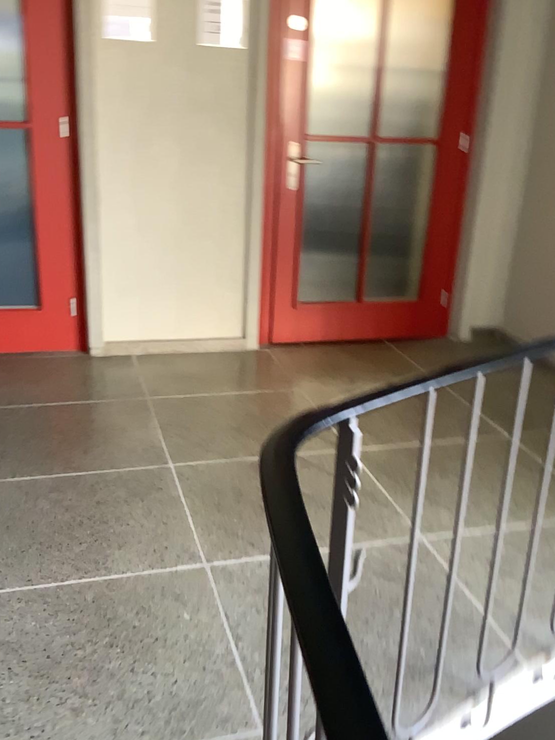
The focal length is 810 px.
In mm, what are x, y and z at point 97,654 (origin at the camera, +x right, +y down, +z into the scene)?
(-454, 719, 2031)

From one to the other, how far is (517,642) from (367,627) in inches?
16.6

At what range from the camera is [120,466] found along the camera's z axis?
2.98 m

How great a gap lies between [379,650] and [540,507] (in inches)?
22.4

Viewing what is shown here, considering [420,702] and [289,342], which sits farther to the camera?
[289,342]

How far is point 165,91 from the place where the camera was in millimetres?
3838

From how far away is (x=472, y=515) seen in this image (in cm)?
271

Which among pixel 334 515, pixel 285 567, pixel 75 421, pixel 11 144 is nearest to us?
pixel 285 567

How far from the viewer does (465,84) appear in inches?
168

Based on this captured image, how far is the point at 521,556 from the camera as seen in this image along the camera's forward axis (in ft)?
7.99

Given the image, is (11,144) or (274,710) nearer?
(274,710)

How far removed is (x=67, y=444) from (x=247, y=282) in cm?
150

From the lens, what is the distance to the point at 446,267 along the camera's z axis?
4581 mm

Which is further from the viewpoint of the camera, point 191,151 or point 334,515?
point 191,151

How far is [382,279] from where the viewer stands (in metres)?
4.99

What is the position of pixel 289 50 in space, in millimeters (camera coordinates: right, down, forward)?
(58, -1559, 3968)

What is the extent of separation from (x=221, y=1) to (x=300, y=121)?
671 millimetres

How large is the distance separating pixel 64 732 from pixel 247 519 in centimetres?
102

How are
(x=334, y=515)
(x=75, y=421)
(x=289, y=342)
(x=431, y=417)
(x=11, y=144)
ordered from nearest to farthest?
(x=334, y=515)
(x=431, y=417)
(x=75, y=421)
(x=11, y=144)
(x=289, y=342)

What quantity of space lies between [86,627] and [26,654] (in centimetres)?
17

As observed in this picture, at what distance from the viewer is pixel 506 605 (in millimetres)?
2375

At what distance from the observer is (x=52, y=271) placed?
13.2 ft

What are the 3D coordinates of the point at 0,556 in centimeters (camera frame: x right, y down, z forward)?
(-83, 56, 241)
